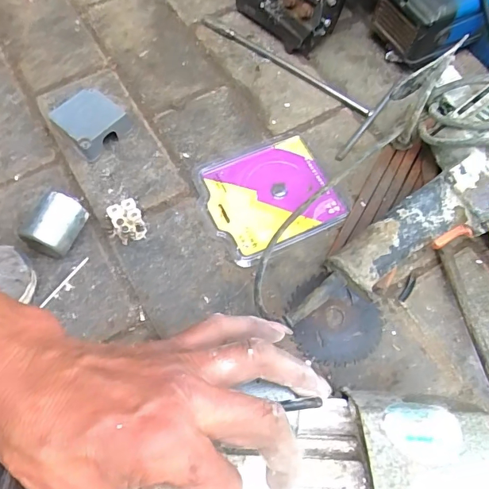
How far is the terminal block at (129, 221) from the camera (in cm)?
51.8
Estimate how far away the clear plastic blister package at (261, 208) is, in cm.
54.4
